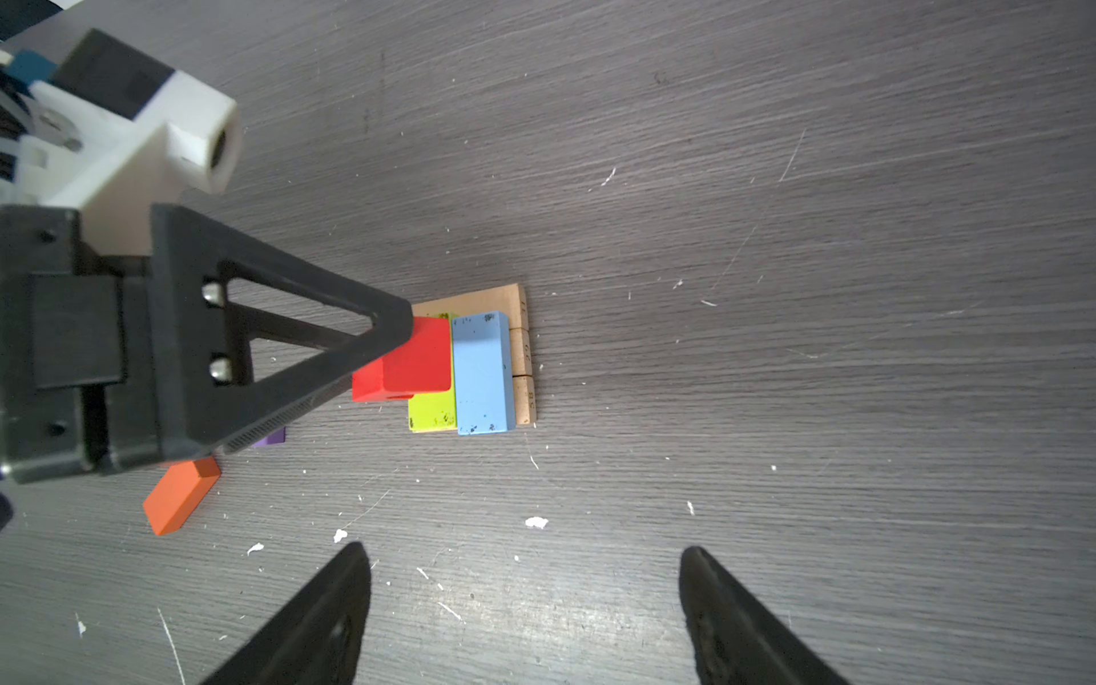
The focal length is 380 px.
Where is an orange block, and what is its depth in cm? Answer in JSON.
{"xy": [177, 495], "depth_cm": 29.0}
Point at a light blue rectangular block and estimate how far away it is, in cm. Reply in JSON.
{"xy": [481, 334], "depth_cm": 20.7}
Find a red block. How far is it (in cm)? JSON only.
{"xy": [412, 369], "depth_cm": 16.0}
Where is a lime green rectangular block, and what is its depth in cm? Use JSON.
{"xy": [431, 410], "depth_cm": 21.2}
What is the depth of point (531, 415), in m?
0.21
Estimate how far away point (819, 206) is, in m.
0.19
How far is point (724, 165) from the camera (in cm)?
20.3
